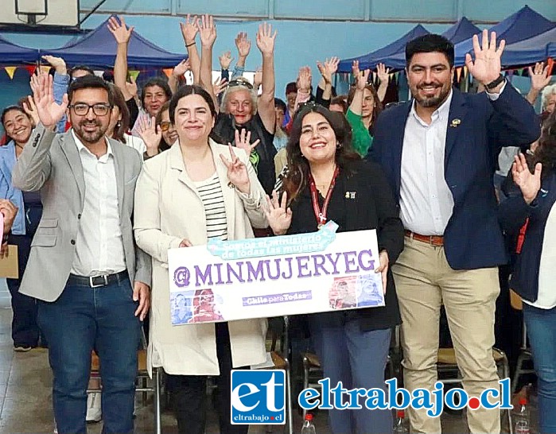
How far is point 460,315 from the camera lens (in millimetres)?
2947

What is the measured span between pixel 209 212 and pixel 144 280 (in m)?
0.36

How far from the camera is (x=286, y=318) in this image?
12.0 ft

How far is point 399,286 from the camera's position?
3033 mm

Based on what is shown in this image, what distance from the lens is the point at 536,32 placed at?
23.8 feet

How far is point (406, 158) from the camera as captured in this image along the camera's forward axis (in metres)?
2.95

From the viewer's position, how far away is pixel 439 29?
1052 centimetres

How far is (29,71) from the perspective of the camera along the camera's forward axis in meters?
9.62

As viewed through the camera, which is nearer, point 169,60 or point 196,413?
point 196,413

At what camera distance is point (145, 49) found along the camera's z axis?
8.27m

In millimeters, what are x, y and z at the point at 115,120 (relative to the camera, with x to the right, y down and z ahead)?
(-713, -425, 3412)

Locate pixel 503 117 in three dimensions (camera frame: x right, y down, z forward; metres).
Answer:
(0.79, -0.35, 2.71)

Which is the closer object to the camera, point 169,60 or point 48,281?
point 48,281

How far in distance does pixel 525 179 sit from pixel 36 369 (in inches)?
125

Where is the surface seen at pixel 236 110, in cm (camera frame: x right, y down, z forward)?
(-20, -52, 376)

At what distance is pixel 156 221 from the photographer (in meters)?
2.85

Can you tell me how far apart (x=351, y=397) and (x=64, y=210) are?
1254mm

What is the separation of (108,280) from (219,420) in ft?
2.29

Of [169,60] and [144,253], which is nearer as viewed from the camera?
[144,253]

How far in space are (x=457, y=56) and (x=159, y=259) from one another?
483 centimetres

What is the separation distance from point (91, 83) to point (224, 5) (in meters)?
7.81
